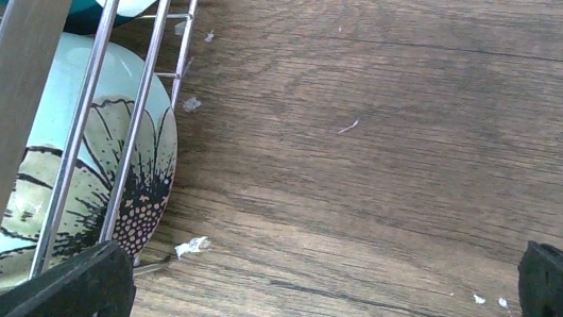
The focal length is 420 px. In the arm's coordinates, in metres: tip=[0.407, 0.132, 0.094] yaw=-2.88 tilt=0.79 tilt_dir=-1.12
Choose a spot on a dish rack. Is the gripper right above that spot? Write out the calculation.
Dish rack: pixel (34, 12)
Going straight down, the gripper lands at: (360, 266)
Gap right in the picture ≈ -0.062 m
Gap up in the picture ≈ 0.055 m
Picture right, in the arm's axes = (cos(yaw), sin(yaw)) = (cos(-2.88), sin(-2.88)) = (-0.966, -0.259)
Picture up, in the arm's axes = (-sin(yaw), cos(yaw)) = (0.259, -0.966)
Move = gap right * picture right + gap up * picture up = -0.062 * (-0.966, -0.259) + 0.055 * (0.259, -0.966) = (0.074, -0.037) m
Target = tip + move = (0.407, 0.132) + (0.074, -0.037) = (0.481, 0.095) m
Length of the move = sqrt(0.074^2 + (-0.037)^2) = 0.083 m
Lined up (within 0.02 m)? 0.083 >= 0.02, so no
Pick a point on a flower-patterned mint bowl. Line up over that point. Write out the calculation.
Flower-patterned mint bowl: pixel (154, 159)
Going straight down, the gripper lands at: (360, 266)
Gap right in the picture ≈ -0.073 m
Gap up in the picture ≈ 0.038 m
Picture right, in the arm's axes = (cos(yaw), sin(yaw)) = (cos(-2.88), sin(-2.88)) = (-0.966, -0.259)
Picture up, in the arm's axes = (-sin(yaw), cos(yaw)) = (0.259, -0.966)
Move = gap right * picture right + gap up * picture up = -0.073 * (-0.966, -0.259) + 0.038 * (0.259, -0.966) = (0.080, -0.018) m
Target = tip + move = (0.407, 0.132) + (0.080, -0.018) = (0.487, 0.114) m
Length of the move = sqrt(0.080^2 + (-0.018)^2) = 0.082 m
Already lined up (within 0.02 m)? 0.082 >= 0.02, so no
